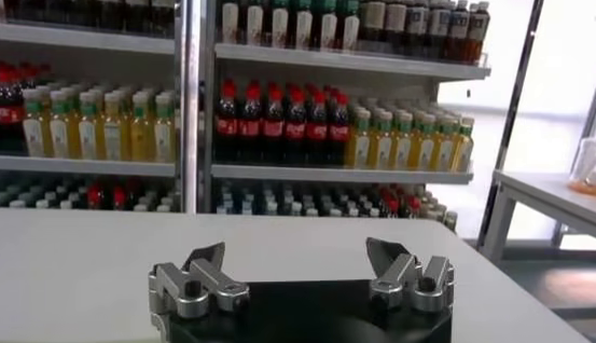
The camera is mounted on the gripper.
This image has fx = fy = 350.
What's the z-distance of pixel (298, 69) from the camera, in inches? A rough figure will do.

Approx. 54 inches

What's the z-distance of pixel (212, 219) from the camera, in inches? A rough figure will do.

Approx. 22 inches

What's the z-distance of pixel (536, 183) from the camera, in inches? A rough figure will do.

Approx. 37 inches

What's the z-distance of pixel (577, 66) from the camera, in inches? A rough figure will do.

Approx. 73 inches

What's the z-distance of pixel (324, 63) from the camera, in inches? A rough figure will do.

Approx. 42 inches

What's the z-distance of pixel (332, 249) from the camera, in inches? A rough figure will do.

Approx. 20 inches

